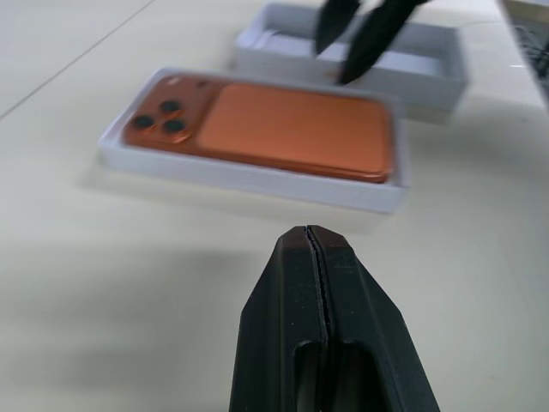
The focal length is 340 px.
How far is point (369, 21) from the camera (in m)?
0.214
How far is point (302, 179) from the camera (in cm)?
18.7
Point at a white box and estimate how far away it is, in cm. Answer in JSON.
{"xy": [338, 192], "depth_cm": 18.8}
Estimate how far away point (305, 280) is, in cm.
6.7
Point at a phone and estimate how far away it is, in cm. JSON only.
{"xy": [237, 107], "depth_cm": 21.9}
